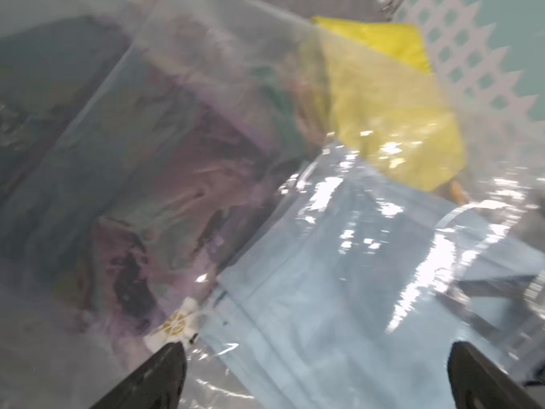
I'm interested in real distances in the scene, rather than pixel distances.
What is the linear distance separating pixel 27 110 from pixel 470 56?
0.824 metres

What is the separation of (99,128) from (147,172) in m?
0.068

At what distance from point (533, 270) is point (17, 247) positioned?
445 millimetres

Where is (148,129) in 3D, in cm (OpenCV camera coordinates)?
(-14.9, -8.7, 36.1)

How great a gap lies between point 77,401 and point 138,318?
0.070 metres

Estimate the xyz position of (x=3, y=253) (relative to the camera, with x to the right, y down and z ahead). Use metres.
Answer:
(-0.234, 0.041, 0.276)

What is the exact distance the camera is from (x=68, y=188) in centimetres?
31.0

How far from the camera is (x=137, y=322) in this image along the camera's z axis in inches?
11.25

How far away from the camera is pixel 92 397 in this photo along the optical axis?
0.258 metres

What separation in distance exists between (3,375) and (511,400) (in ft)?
1.119

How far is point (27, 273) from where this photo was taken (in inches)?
10.84

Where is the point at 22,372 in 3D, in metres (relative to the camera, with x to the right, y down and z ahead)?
(-0.201, 0.129, 0.251)

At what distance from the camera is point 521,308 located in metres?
0.186

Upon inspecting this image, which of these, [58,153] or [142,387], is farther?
[58,153]

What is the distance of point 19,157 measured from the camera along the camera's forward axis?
30.7cm

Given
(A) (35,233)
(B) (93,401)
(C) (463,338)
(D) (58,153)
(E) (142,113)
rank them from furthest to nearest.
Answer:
(E) (142,113)
(D) (58,153)
(A) (35,233)
(B) (93,401)
(C) (463,338)

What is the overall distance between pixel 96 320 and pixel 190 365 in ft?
0.315

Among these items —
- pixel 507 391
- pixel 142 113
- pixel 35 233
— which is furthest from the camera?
pixel 142 113

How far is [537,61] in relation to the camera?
1.609 ft

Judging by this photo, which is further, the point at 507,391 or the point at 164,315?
the point at 164,315

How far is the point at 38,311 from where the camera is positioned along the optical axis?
268mm

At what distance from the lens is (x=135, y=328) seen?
0.930 ft

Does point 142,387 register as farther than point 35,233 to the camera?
No
